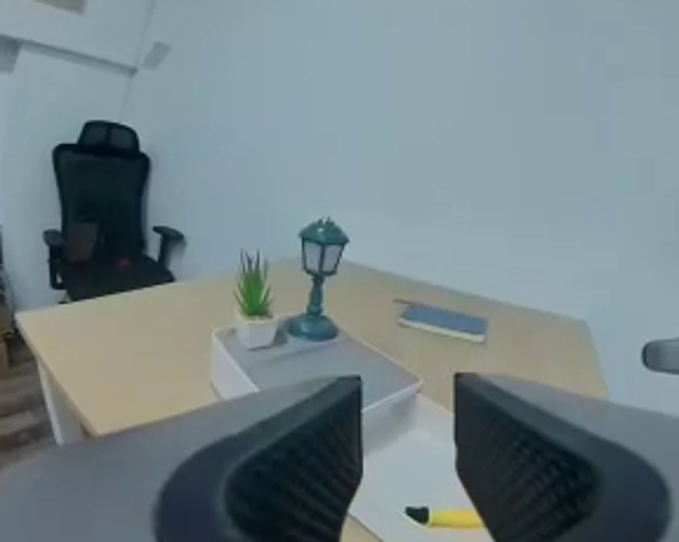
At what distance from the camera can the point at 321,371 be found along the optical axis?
1.608 feet

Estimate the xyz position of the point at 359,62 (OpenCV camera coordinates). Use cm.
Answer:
(5.6, -77.6, 117.6)

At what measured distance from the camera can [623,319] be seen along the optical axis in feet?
2.944

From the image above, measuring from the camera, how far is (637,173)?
78.8 centimetres

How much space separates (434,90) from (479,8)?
1.099 feet

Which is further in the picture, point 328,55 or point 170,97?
point 170,97

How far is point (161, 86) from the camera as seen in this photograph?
1823mm

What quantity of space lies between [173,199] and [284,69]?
37.50 inches

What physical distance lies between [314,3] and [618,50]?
119.6cm

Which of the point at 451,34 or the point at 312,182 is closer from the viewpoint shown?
the point at 451,34

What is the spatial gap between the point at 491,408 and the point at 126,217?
218.3 centimetres

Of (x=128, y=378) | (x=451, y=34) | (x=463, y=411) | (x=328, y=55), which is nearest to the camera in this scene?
(x=463, y=411)

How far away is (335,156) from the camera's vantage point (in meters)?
1.300

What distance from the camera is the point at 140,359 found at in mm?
581

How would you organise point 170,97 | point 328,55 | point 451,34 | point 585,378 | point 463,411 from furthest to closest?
1. point 170,97
2. point 328,55
3. point 451,34
4. point 585,378
5. point 463,411

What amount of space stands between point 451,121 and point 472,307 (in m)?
0.607

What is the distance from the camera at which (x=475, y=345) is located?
78.5cm

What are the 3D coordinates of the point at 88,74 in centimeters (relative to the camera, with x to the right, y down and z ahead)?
(-143.4, -99.3, 160.3)

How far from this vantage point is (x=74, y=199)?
1630 mm

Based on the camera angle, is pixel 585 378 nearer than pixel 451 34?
Yes

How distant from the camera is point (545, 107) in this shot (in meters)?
0.885

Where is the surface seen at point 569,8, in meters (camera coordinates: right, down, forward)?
(0.711, -0.811, 0.765)

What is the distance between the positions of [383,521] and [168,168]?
6.525 feet
